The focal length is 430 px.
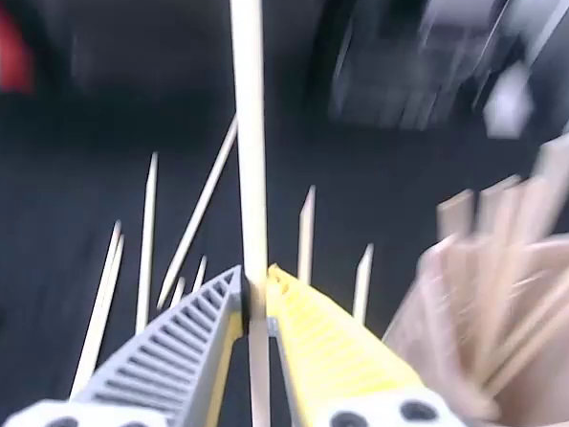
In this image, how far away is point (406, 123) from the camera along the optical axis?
444mm

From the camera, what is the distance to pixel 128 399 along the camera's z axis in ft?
0.26

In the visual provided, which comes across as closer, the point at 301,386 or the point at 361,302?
the point at 301,386

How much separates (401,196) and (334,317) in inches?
12.09

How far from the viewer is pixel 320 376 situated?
89 millimetres

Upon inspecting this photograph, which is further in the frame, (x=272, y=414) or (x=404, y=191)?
(x=404, y=191)

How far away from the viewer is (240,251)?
14.12 inches

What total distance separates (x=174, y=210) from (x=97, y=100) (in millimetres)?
160

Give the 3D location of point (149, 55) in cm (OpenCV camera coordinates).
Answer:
(-14.9, -17.5, 47.4)

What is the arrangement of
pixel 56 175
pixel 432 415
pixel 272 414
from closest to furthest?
pixel 432 415
pixel 272 414
pixel 56 175

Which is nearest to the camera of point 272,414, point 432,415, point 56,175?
point 432,415

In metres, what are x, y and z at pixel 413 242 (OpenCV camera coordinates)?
(0.109, 0.025, 0.373)

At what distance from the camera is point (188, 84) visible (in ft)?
1.50

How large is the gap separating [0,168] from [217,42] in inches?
9.82

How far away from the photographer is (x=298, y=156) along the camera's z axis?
413 mm

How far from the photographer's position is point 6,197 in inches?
14.71

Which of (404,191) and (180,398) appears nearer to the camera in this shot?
(180,398)

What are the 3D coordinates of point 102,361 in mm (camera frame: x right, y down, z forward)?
(-128, 104, 307)

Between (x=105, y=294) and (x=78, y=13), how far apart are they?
0.30 m

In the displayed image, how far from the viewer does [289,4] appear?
0.46 m

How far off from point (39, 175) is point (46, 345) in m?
0.16

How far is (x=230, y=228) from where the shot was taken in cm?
37.0

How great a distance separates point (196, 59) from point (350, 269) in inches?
11.47
